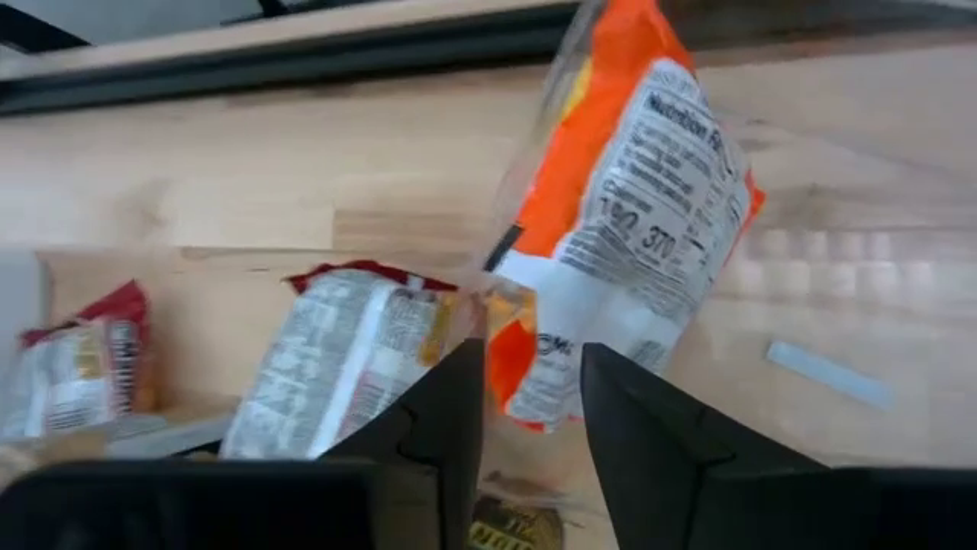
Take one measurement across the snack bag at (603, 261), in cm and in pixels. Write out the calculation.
True span ≈ 9.7 cm
Endpoints: (533, 426), (690, 58)
Span in pixels = √((690 − 533)² + (426 − 58)²) = 400 px
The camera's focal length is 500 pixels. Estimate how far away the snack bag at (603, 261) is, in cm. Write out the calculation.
Depth = focal length × true span / span in pixels = 500 × 9.7 / 400 = 12.1 cm
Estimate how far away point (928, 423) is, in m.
0.192
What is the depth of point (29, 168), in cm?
36.4
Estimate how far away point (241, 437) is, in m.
0.228
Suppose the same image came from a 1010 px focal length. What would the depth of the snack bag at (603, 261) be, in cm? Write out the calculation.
Depth = focal length × true span / span in pixels = 1010 × 9.7 / 400 = 24.5 cm
